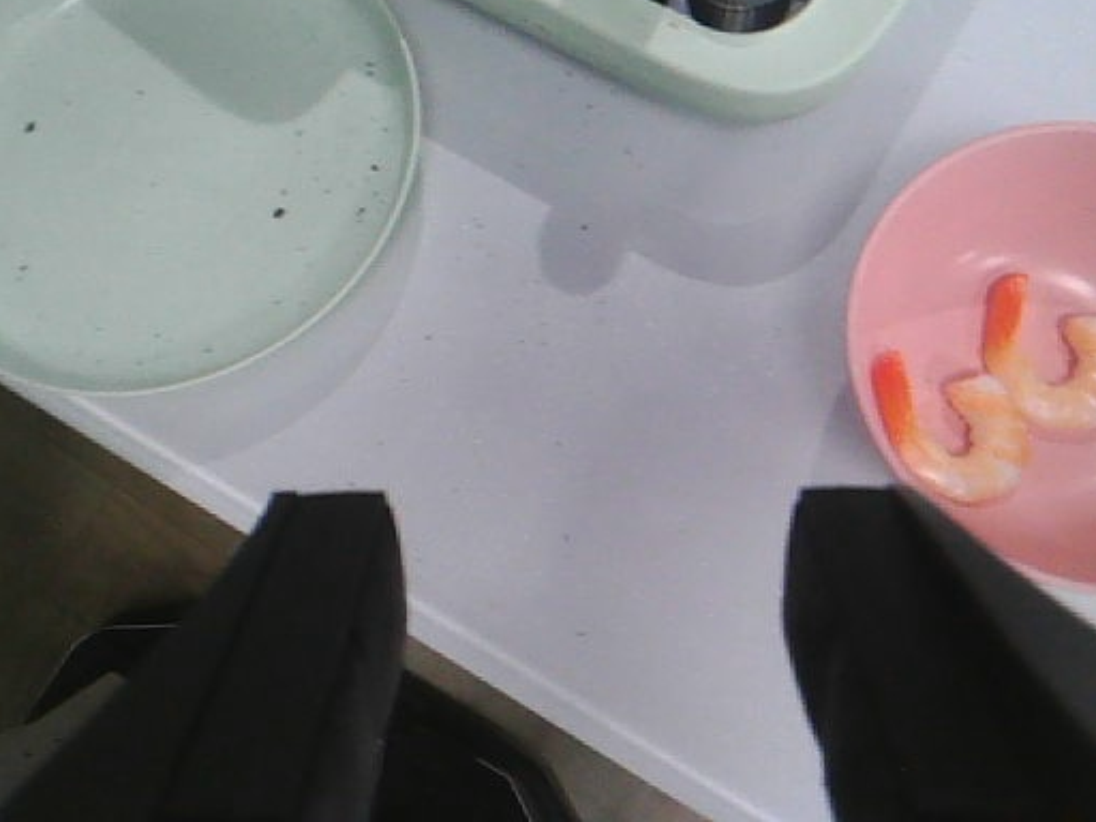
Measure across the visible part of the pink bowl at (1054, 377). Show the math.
True size: about 12.8 cm
Opposite edges: (1054, 125), (1054, 574)
Size in the image = 574 - 125 = 449 px
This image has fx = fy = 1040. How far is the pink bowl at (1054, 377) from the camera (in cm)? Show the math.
Depth = focal length * true size / size in the image = 1040 * 12.8 / 449 = 29.6 cm
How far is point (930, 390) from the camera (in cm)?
33.4
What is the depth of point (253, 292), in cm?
35.7
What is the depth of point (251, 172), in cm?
37.3
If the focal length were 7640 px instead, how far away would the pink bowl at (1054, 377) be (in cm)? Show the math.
Depth = focal length * true size / size in the image = 7640 * 12.8 / 449 = 217.8 cm
